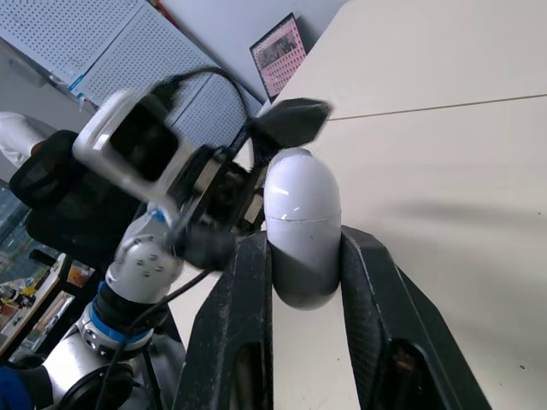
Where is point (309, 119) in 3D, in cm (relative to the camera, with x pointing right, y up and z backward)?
(1.7, 4.3, -16.4)

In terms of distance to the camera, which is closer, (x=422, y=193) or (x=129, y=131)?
(x=129, y=131)

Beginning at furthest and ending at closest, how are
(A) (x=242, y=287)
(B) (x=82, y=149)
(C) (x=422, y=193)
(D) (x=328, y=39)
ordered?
(D) (x=328, y=39) > (C) (x=422, y=193) > (B) (x=82, y=149) > (A) (x=242, y=287)

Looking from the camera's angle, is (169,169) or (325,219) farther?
(169,169)

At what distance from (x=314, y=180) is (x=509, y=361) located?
0.172m

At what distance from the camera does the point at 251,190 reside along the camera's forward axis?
0.706 feet

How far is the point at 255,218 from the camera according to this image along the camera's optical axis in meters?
0.222

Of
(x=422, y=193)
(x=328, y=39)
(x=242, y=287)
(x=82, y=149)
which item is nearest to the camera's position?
(x=242, y=287)

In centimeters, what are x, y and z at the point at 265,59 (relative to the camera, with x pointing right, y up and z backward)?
(-4.2, 55.0, -124.8)

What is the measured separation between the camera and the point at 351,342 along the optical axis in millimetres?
78

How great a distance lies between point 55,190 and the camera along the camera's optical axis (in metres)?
1.179

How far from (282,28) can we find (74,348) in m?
1.060

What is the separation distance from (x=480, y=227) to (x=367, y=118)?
0.237 meters

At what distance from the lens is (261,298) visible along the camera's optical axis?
0.215 feet

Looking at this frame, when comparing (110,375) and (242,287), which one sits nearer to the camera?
(242,287)

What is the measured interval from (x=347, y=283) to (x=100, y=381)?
303mm

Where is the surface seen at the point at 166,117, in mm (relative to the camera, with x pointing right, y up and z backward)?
(-69, 55, -207)

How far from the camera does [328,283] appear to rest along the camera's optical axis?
8.8 cm

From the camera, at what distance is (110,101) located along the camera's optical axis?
19.0cm

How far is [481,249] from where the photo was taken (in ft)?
0.725

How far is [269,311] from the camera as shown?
67mm

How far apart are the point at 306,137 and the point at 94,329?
0.882 feet

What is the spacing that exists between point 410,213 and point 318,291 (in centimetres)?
22.3
